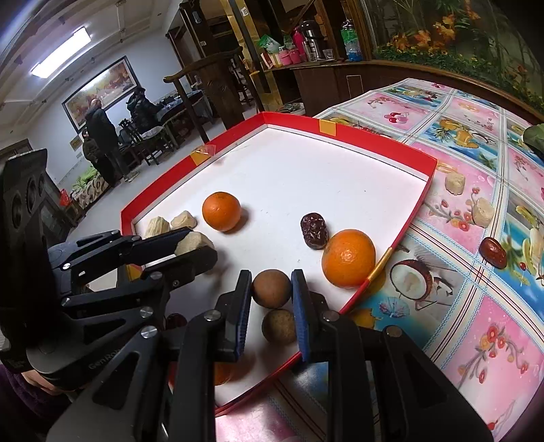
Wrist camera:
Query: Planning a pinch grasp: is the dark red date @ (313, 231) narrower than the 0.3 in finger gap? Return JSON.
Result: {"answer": false}
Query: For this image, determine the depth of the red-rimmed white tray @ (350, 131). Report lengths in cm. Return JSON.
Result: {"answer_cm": 20.3}
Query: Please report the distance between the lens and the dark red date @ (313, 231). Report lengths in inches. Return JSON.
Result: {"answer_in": 5.5}
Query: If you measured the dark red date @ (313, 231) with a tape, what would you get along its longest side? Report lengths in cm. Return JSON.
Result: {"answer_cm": 2.6}
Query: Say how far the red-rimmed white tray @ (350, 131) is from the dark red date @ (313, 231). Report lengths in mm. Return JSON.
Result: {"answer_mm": 137}
